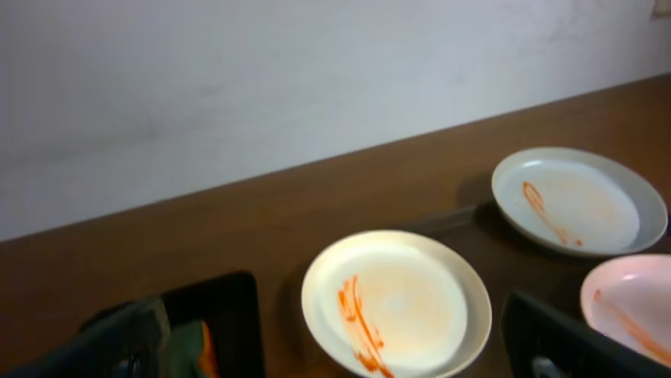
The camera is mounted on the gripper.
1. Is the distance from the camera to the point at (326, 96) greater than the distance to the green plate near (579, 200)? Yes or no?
Yes.
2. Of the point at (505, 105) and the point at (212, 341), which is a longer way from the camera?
The point at (505, 105).
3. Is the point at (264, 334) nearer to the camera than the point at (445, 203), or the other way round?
The point at (264, 334).
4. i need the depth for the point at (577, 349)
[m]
Approximately 0.067 meters.
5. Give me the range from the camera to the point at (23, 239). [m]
Approximately 0.561 meters.
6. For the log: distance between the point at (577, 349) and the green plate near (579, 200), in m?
Approximately 0.470 meters.
